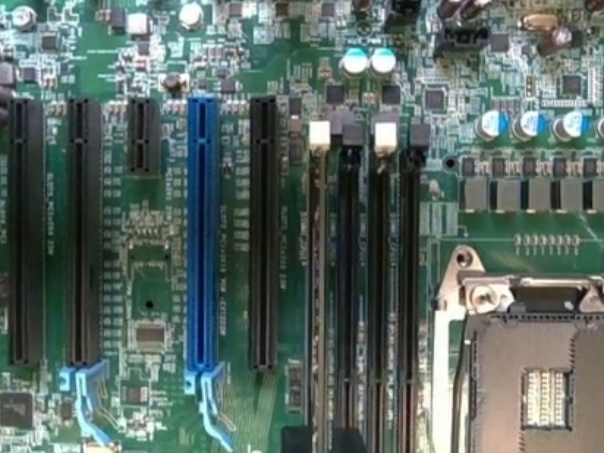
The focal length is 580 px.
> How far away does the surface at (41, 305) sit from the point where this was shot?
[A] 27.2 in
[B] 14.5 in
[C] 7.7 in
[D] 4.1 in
[C]
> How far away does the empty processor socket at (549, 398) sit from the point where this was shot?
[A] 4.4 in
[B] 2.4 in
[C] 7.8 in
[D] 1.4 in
[C]
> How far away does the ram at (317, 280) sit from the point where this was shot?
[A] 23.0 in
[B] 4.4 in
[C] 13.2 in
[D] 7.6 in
[D]
